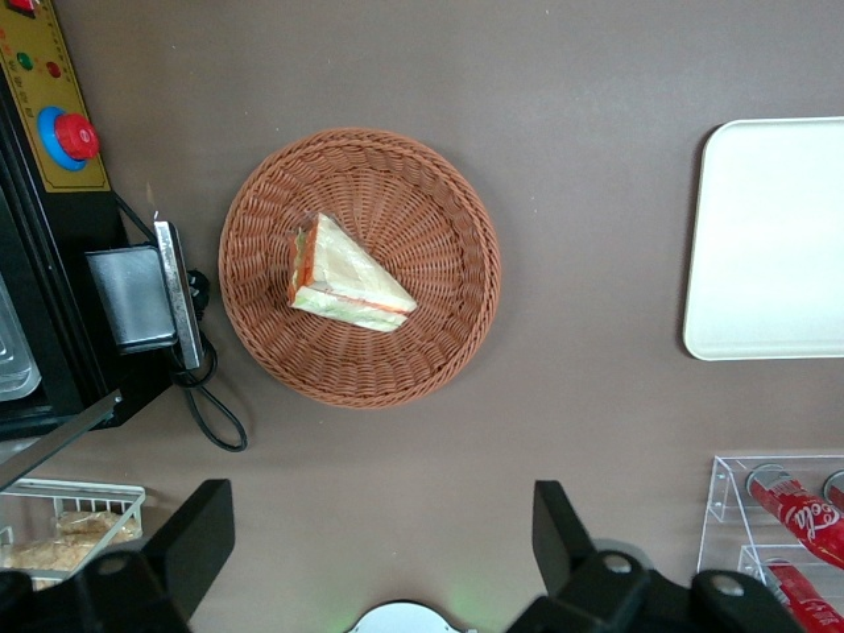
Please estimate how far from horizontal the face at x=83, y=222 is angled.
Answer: Approximately 86 degrees.
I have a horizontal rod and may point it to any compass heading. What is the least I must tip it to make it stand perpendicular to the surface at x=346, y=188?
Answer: Approximately 86 degrees.
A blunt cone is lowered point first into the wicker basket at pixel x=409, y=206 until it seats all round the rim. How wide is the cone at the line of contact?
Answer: Approximately 274 mm.
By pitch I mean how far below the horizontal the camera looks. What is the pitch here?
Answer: Approximately 75 degrees.
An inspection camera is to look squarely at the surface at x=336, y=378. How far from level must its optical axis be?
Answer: Approximately 35 degrees.
